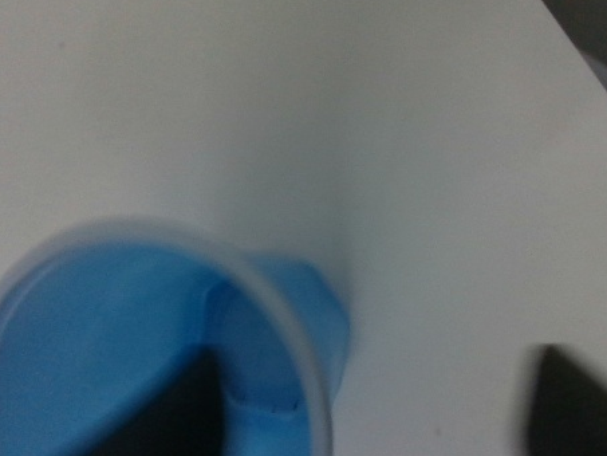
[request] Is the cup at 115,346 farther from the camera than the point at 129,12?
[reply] No
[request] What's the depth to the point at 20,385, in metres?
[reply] 0.15 metres
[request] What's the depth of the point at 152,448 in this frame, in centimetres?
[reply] 8 centimetres
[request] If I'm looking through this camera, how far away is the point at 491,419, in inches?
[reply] 7 inches
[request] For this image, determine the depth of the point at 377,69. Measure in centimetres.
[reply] 18 centimetres
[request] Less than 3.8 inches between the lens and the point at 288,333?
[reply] No
